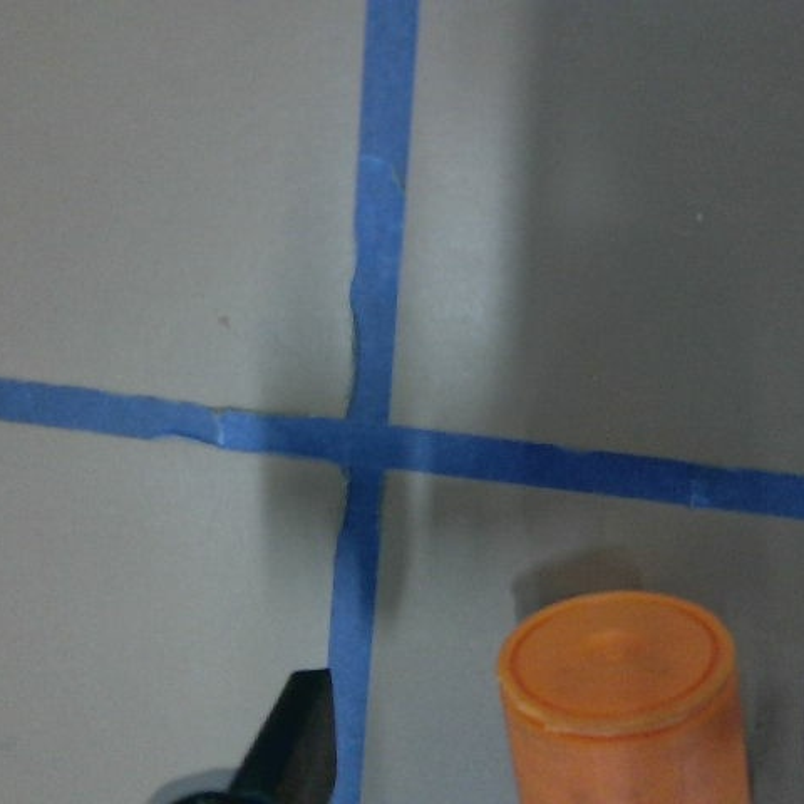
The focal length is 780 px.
Using the camera on my hand, how far up or down is the orange cylinder from where I point? up: 0.3 in
How far is the orange cylinder laterally from where the fingertips are? right: 0.3 in
